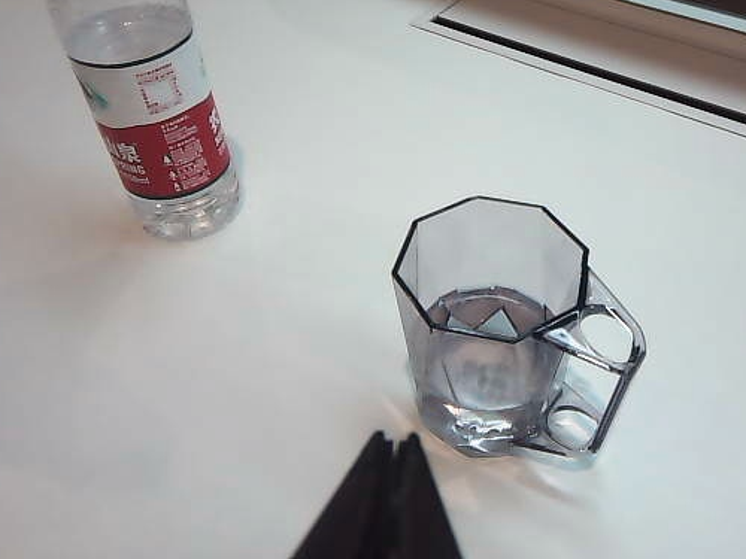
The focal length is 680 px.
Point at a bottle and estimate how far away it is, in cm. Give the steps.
Pixel: (133, 52)
Edge pixels: (69, 59), (188, 12)
Size in pixels = √((188 − 69)² + (59 − 12)²) = 128 px
Physical size ≈ 6.2 cm
Depth = focal length × physical size / size in pixels = 680 × 6.2 / 128 = 32.9 cm
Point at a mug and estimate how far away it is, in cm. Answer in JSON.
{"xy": [499, 321], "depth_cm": 32.4}
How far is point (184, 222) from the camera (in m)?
0.41
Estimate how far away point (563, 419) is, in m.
0.33
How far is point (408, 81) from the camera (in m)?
0.56
